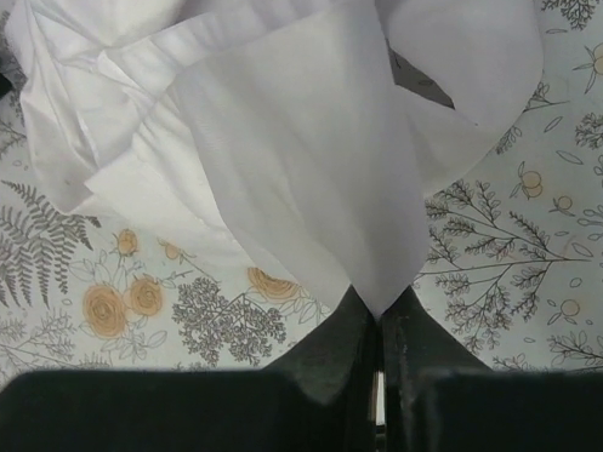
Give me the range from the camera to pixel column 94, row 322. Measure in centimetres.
40.8 centimetres from the camera.
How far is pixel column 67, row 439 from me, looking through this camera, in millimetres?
34 millimetres, roughly.
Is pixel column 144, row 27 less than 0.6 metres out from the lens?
yes
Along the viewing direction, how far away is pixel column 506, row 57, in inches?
8.5 inches.
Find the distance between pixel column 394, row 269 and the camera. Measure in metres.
Roughly 0.138 metres from the viewpoint.
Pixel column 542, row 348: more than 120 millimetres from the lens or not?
yes
